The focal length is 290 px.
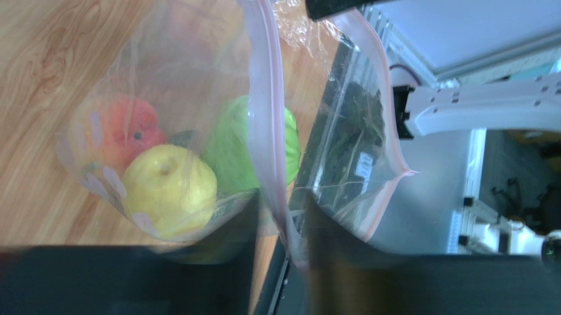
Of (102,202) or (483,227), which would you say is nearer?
(102,202)

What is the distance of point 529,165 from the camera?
3128 mm

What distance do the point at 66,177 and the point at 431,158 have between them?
747 millimetres

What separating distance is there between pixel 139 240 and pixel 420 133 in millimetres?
426

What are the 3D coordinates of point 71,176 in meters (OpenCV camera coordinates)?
(-0.249, 0.019, 0.329)

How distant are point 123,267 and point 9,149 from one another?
1.275 feet

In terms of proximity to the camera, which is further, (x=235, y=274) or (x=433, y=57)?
(x=433, y=57)

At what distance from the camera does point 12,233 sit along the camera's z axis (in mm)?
299

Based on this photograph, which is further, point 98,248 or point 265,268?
point 265,268

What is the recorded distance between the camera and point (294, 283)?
481 mm

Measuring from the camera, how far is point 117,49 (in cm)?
36.6

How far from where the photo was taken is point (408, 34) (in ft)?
2.30

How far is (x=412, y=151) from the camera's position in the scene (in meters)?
0.69

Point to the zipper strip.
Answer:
(267,111)

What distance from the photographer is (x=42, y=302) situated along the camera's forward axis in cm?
2.9

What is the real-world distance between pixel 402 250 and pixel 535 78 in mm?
428

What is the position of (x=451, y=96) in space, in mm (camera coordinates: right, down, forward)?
(232, -90, 393)

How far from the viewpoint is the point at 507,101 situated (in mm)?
343
